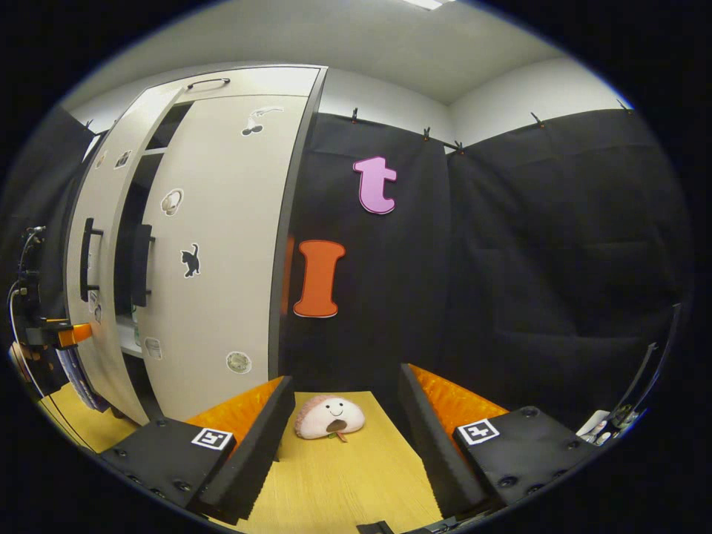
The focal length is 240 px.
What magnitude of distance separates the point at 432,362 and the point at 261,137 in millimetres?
1120

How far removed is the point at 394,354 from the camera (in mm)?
928

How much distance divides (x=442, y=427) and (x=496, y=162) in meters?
1.14

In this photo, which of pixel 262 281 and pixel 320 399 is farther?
pixel 320 399

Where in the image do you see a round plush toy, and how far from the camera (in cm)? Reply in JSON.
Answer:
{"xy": [330, 418], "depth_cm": 55.1}

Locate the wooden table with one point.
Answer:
(338, 490)

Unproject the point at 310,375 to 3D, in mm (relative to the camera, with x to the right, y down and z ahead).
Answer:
(-174, 487, 831)

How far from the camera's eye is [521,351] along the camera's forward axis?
68.0 centimetres

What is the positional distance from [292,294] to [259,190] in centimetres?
50.9

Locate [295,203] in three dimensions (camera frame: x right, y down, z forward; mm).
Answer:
(-104, -127, 391)

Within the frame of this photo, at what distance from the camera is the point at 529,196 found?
2.320ft

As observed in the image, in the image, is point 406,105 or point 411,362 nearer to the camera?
point 411,362

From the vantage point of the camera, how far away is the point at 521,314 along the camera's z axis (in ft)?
2.35

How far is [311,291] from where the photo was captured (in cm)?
80.7

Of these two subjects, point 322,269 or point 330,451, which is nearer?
point 330,451

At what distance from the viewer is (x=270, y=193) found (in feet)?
1.17

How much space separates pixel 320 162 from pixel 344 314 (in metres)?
0.69

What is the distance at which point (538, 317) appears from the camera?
2.153ft

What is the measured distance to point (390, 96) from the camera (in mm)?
1175
